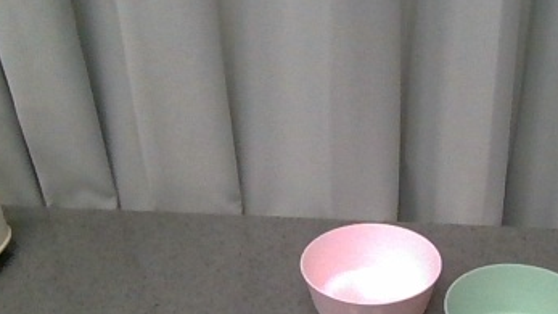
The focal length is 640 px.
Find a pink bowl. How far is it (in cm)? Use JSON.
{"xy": [369, 272], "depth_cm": 60.6}
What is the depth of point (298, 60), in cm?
60.7
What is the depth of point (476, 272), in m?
0.534
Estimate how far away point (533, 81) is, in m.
0.648
